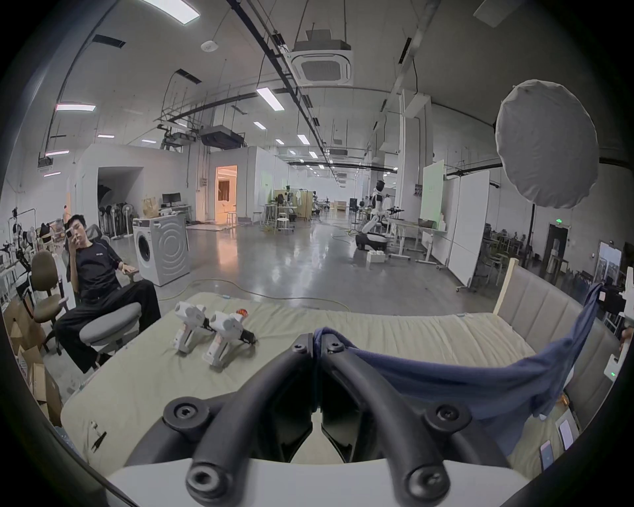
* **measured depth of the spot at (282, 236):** 4942 millimeters
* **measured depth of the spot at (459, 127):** 4345 millimeters
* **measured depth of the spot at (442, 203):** 3311 millimeters
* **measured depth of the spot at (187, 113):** 3553 millimeters
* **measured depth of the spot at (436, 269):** 3101 millimeters
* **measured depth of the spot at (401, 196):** 5134 millimeters
